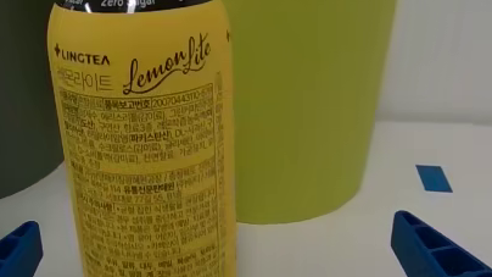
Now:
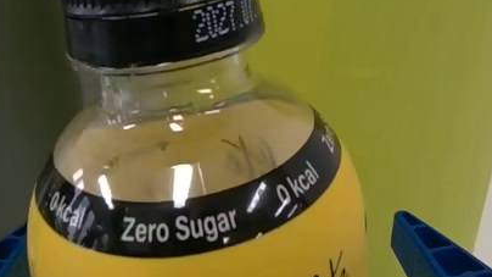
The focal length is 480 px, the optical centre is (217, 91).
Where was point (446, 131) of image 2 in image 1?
[329, 63]
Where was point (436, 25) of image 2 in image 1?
out of view
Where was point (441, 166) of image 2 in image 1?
[326, 91]
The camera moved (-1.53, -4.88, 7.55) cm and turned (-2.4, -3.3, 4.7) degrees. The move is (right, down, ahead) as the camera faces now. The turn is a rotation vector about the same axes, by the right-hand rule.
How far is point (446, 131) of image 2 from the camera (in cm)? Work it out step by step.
In image 1: (329, 63)
Lens distortion: small
Without the rotation = (329, 63) rotated by (2.4, 3.3, -4.7) degrees = (355, 32)
Parallax in y = 32 − 131 = -99 px
Pixels from centre = 32 − 91 = -59 px
Depth = (focal length × move down − pixels from centre × move ahead) ÷ parallax = (480 × (-4.88) − (-59) × 7.55) ÷ (-99) = (-2342.4 − (-445.45)) ÷ (-99) = -1896.95 ÷ (-99) = 19.2 cm
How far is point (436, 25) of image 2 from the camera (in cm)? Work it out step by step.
In image 1: out of view, so can't triangulate
Estimated depth ≈ 16.7 cm
